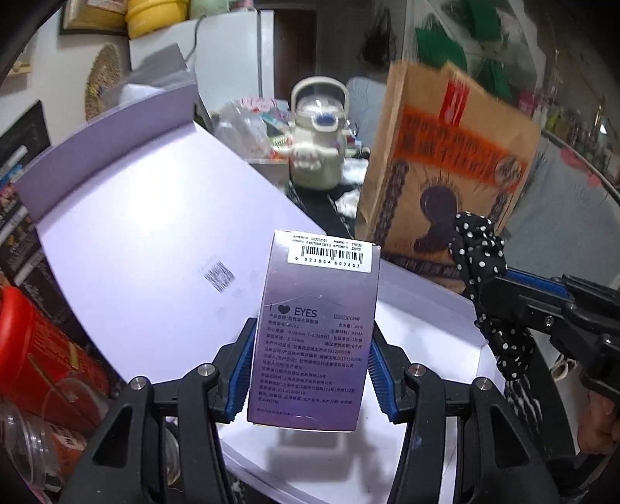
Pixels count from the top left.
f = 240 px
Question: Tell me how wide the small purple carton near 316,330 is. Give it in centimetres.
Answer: 4.9 cm.

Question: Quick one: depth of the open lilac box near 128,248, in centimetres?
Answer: 15.0 cm.

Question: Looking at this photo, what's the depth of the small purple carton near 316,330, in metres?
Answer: 0.096 m.

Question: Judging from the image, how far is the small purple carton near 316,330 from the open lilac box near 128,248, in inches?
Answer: 6.4 in.

